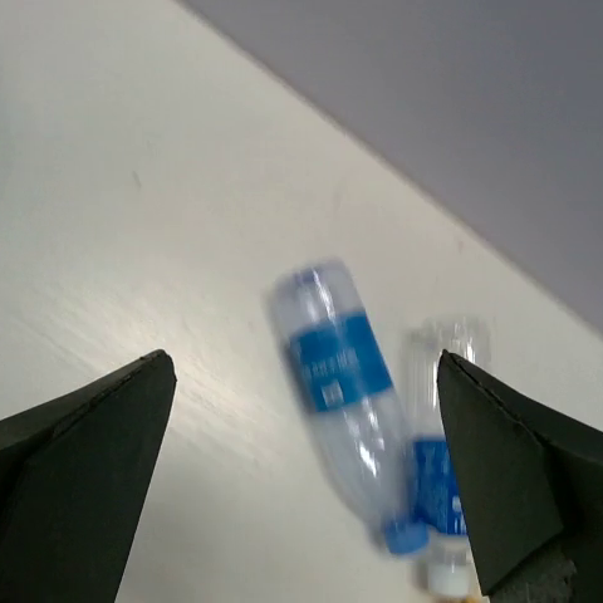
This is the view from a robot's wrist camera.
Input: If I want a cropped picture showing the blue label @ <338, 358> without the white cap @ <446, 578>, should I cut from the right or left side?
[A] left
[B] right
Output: [B]
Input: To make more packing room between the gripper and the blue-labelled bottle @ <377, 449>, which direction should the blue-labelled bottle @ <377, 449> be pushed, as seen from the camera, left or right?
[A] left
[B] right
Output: [B]
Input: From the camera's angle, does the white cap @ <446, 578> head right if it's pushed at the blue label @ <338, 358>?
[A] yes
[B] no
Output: [B]
